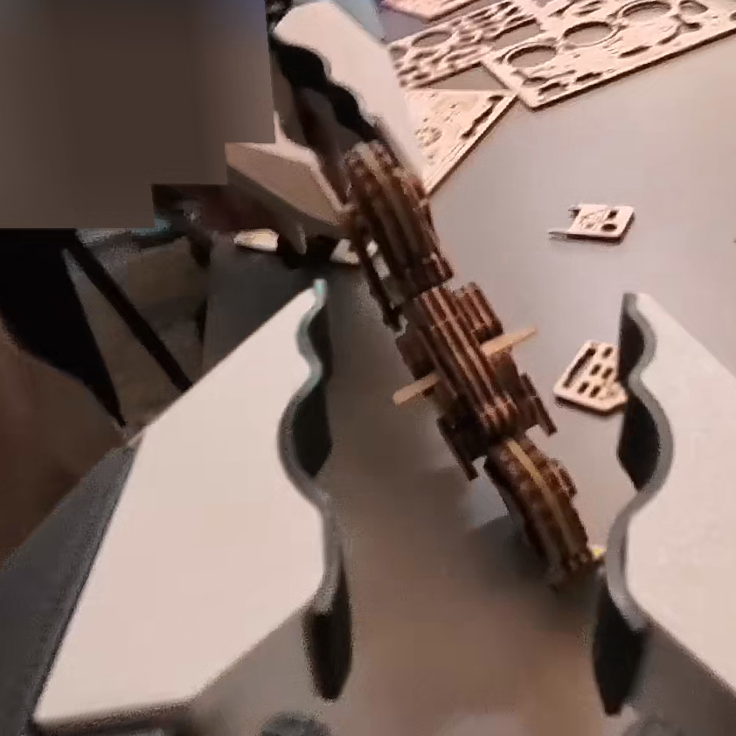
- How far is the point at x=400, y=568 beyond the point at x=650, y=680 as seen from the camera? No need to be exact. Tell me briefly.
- The point at x=400, y=568 is 14 centimetres farther back.
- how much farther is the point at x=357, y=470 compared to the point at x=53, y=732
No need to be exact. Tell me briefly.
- It's 18 centimetres deeper.
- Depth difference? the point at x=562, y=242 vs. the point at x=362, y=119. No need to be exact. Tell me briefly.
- Close to 9 centimetres.
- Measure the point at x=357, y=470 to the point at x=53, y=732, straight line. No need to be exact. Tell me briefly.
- roughly 18 centimetres
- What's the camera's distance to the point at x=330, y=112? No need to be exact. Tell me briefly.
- I'd say 25 centimetres.
